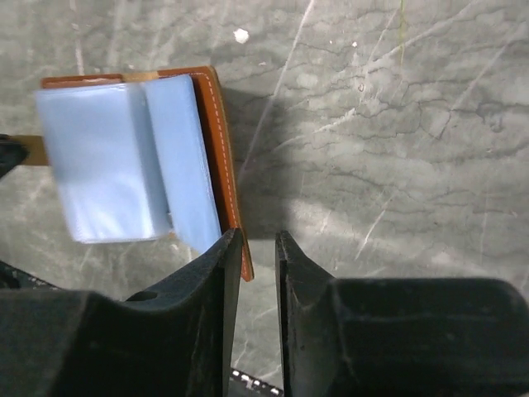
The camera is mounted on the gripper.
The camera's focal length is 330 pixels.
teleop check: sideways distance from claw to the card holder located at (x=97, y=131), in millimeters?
left: 96 mm
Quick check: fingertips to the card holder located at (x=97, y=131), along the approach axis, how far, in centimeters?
about 6.3 cm
